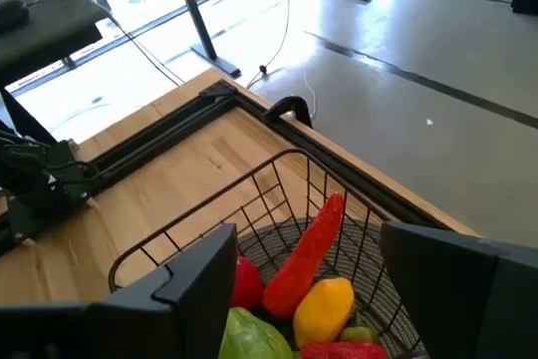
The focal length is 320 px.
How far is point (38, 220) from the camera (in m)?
0.51
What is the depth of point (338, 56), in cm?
237.1
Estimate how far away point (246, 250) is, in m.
0.41
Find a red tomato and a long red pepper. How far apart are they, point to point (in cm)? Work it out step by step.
Red tomato: at (249, 288), depth ≈ 33.7 cm
Long red pepper: at (287, 289), depth ≈ 32.3 cm
Offset across the image ≈ 3.9 cm
Depth offset = 33.7 - 32.3 = 1.4 cm
Distance = sqrt(offset across the image^2 + depth offset^2) = sqrt(3.9^2 + 1.4^2) = 4.1 cm
